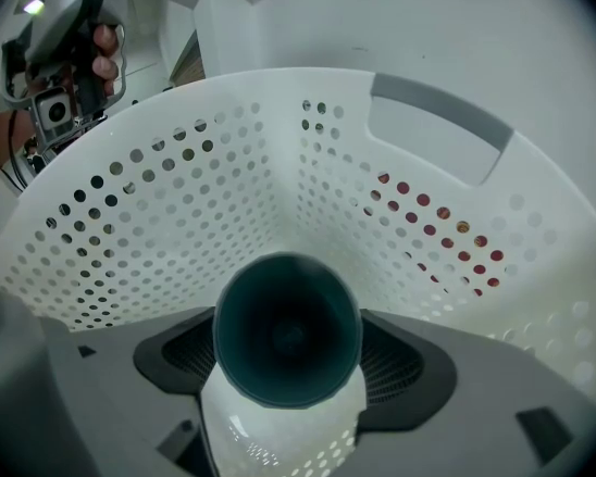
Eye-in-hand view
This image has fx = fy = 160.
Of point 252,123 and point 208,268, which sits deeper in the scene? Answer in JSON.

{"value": "point 208,268"}

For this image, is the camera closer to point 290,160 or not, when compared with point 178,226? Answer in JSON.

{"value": false}

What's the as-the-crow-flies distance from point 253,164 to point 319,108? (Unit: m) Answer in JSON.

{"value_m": 0.077}

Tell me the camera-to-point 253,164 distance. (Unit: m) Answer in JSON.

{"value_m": 0.143}

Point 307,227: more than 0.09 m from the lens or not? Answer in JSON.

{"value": true}

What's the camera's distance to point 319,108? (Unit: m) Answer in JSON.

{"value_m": 0.107}

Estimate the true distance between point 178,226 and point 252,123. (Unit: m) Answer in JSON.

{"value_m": 0.112}

